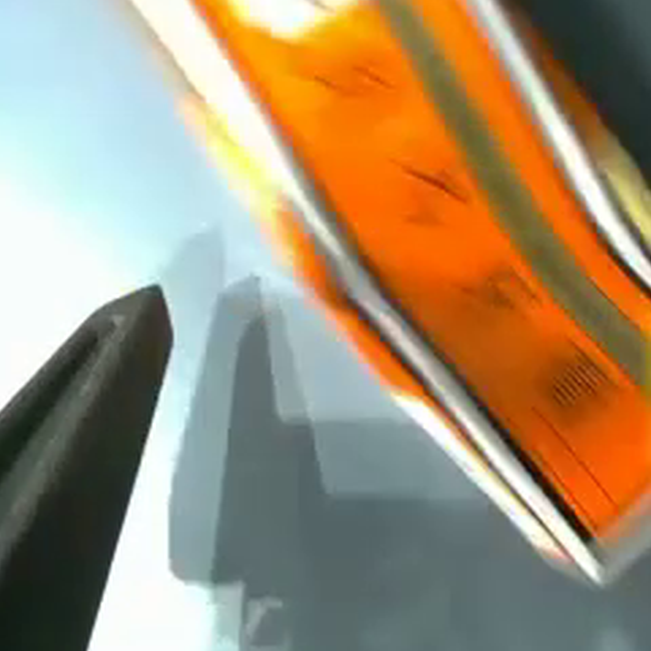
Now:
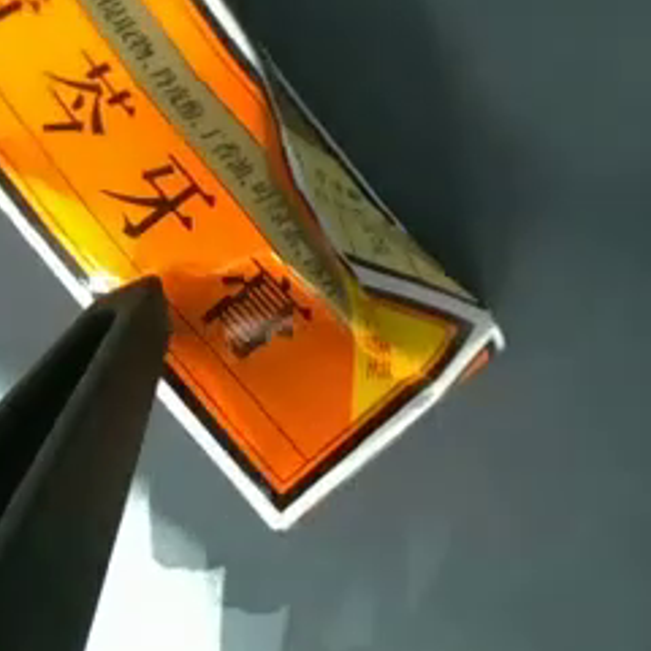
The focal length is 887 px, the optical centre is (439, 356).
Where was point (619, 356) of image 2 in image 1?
out of view
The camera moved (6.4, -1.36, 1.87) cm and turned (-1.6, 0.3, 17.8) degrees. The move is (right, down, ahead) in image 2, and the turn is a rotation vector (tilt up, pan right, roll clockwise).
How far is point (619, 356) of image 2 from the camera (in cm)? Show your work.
In image 1: out of view, so can't triangulate
Estimated depth ≈ 18.5 cm
